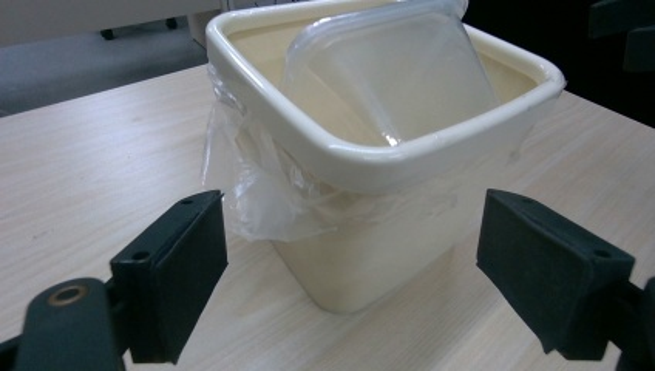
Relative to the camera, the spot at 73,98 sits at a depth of 161.9 centimetres.
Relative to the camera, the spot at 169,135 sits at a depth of 36.3 centimetres.
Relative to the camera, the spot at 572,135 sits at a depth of 40.3 centimetres.
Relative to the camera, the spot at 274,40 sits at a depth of 22.6 centimetres.
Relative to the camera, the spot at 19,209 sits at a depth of 28.1 centimetres.
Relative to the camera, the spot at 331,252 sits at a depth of 17.4 centimetres.
